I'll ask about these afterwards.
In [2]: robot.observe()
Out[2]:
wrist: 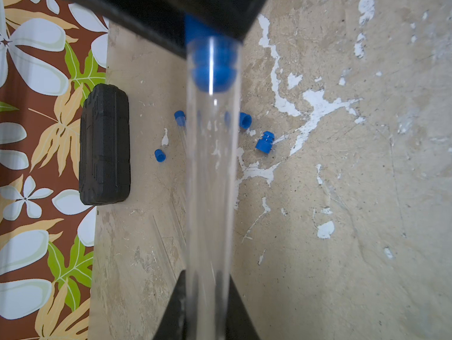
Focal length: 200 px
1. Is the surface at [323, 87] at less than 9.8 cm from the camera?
no
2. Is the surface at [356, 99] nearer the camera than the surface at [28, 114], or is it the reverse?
the surface at [356, 99]
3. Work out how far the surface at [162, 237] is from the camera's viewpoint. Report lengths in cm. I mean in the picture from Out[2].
33.6 cm
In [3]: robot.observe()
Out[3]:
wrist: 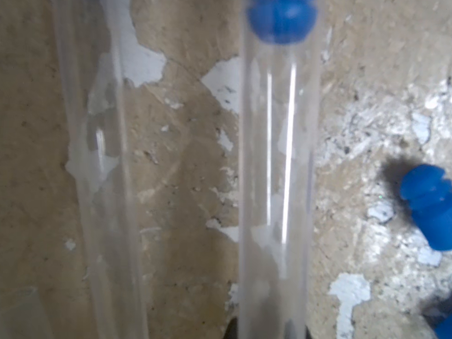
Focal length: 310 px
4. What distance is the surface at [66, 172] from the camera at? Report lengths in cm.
10.4 cm
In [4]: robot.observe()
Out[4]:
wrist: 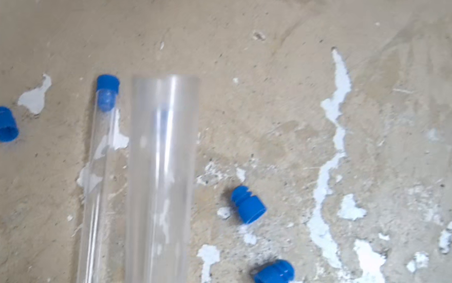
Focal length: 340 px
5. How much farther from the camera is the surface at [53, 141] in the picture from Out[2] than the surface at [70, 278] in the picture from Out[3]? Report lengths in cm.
36.0 cm
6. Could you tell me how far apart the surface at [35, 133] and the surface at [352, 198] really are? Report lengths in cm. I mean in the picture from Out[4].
21.5 cm
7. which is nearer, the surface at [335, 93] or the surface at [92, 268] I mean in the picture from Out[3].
the surface at [335, 93]
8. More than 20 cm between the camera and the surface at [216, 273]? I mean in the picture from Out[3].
no
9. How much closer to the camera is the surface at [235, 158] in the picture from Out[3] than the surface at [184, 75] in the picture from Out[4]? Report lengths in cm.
15.9 cm
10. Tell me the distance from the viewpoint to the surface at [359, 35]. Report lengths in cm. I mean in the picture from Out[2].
18.7 cm
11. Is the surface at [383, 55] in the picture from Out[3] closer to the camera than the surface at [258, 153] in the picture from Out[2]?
yes
